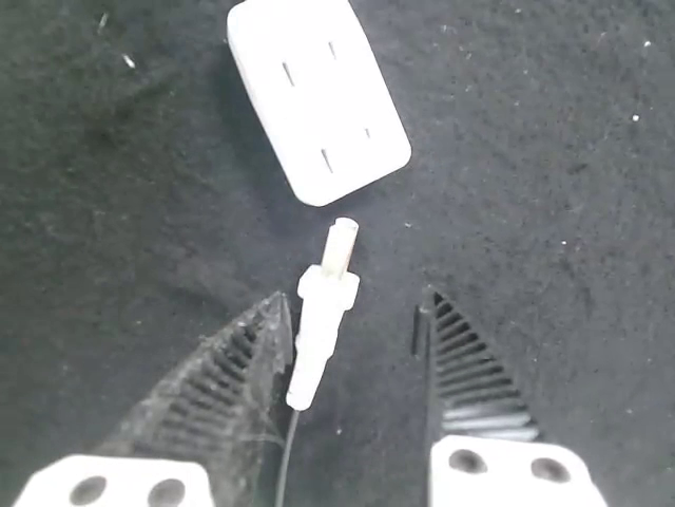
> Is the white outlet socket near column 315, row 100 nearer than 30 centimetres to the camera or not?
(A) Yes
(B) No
A
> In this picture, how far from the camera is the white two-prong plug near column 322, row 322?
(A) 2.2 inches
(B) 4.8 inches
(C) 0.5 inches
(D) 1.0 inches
B
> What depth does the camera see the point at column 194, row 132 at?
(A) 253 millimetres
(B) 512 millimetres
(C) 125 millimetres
C
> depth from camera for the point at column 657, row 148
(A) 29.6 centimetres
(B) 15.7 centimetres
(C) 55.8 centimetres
B
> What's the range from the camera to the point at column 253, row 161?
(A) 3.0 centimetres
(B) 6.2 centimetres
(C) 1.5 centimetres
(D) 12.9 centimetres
D
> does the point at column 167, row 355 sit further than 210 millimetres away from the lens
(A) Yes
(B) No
B
